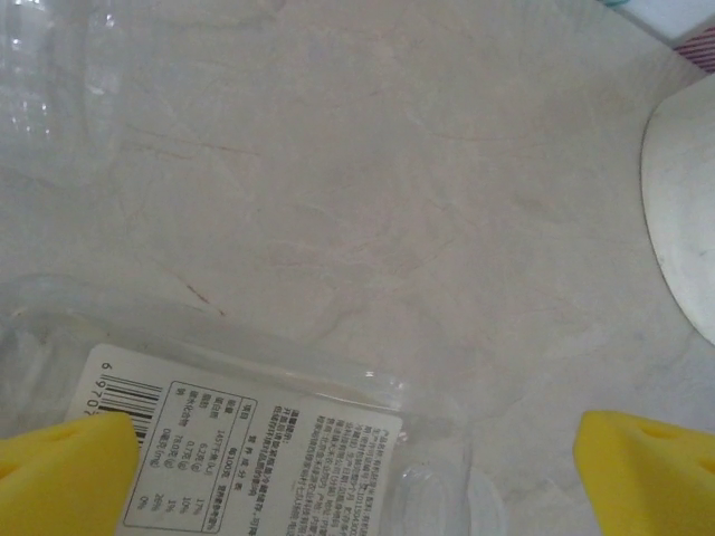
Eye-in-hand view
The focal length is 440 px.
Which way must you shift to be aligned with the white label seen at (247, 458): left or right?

Left.

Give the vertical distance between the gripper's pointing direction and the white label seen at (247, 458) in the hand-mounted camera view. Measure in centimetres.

1.7 centimeters down.

